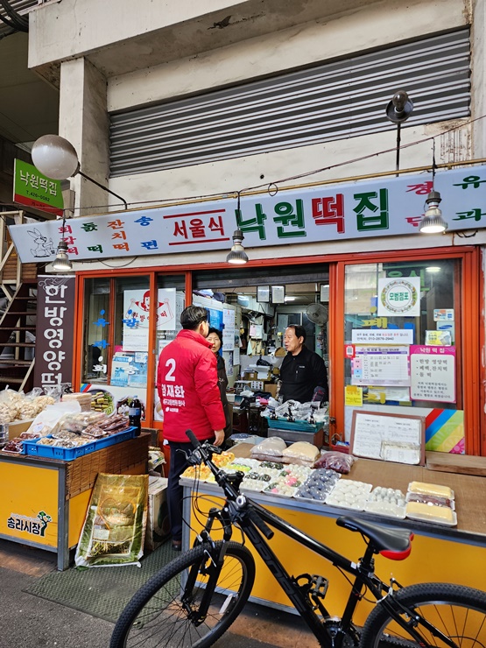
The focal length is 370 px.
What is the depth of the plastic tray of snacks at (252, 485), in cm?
276.4
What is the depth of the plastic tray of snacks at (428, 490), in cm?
259.6
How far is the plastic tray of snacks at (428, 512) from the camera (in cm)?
228.5
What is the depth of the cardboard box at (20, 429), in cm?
386.9
